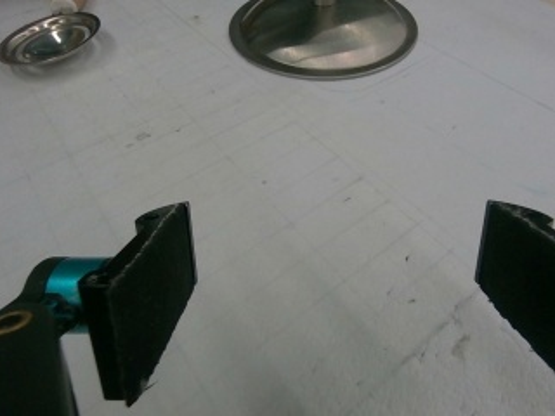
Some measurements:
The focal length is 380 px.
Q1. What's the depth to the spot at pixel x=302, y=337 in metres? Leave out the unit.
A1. 0.150

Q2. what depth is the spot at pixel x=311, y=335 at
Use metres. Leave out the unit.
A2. 0.151

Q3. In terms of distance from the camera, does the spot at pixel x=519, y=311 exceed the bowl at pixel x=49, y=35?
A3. No.

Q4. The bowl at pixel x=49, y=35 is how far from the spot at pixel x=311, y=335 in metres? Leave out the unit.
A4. 0.299

